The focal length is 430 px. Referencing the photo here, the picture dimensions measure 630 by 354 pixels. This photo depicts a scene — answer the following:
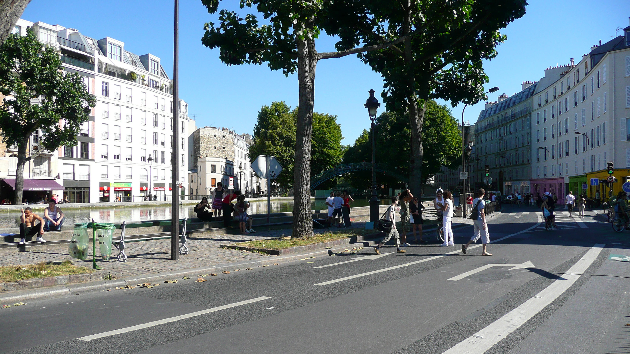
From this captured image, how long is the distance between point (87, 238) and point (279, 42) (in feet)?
24.8

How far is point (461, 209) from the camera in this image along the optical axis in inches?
1161

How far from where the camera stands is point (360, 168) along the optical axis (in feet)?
208

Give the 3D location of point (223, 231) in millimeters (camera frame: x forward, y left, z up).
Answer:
(15758, 3354, -2007)

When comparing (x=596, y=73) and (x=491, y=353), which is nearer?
(x=491, y=353)

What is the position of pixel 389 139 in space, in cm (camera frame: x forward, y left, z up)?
(5862, -1006, 505)

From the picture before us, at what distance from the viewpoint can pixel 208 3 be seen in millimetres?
12375

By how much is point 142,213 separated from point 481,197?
93.1 feet

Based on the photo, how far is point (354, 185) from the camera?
74.9 meters

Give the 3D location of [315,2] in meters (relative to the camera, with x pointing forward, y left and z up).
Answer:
(11.23, -0.02, 4.53)

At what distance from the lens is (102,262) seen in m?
9.47

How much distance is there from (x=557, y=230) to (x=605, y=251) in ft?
25.2

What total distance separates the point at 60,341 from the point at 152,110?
215 feet

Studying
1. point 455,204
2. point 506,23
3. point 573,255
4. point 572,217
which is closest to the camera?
point 573,255

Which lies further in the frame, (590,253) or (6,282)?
(590,253)

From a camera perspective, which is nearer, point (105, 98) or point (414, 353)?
point (414, 353)

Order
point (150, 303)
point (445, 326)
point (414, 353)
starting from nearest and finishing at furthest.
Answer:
1. point (414, 353)
2. point (445, 326)
3. point (150, 303)

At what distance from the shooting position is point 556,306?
5.98 meters

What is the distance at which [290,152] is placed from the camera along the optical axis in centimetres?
6344

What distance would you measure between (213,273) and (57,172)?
51.9 metres

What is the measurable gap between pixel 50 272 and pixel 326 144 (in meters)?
62.4

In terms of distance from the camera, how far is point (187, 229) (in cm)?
1525

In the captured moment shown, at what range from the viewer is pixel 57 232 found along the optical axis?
12102 millimetres
